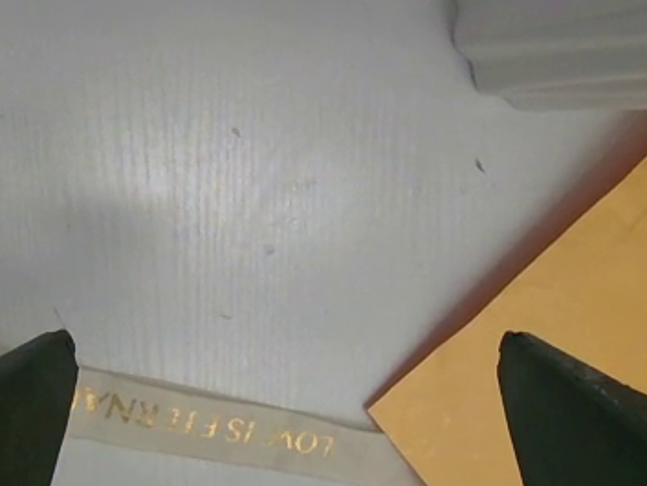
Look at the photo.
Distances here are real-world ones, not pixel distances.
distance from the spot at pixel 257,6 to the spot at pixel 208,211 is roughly 2.9 inches
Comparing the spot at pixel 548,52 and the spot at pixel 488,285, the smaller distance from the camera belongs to the spot at pixel 548,52.
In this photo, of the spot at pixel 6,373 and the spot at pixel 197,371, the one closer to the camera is the spot at pixel 6,373.
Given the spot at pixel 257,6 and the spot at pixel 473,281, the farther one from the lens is the spot at pixel 473,281.
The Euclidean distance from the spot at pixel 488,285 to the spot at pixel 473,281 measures 0.3 inches.
